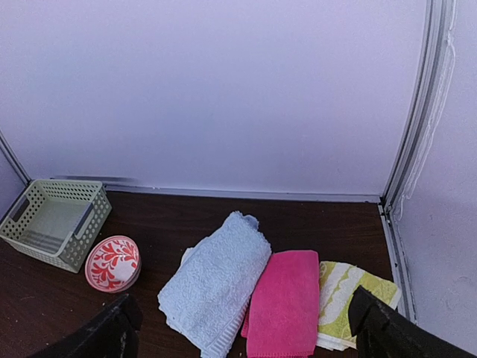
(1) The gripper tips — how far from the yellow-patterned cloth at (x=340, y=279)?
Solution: about 29.5 cm
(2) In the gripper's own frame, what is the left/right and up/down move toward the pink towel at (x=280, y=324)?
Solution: 4.7 cm right, 19.6 cm down
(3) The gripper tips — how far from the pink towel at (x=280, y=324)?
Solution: about 23.5 cm
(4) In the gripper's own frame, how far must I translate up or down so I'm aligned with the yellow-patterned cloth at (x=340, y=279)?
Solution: 18.3 cm down
